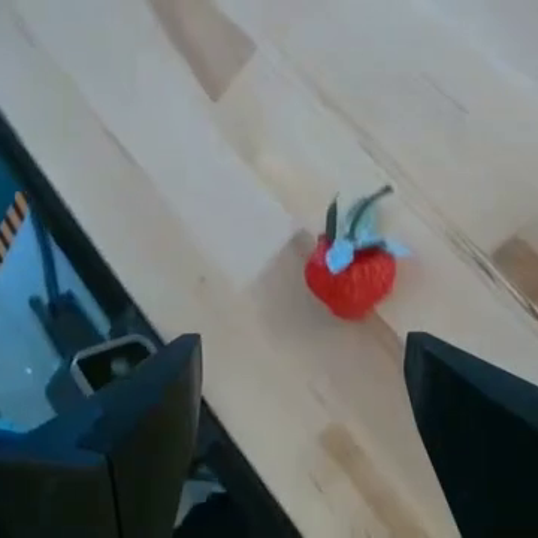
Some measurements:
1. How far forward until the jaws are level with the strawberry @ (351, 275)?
6.7 centimetres
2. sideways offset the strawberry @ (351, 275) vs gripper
2.2 centimetres right
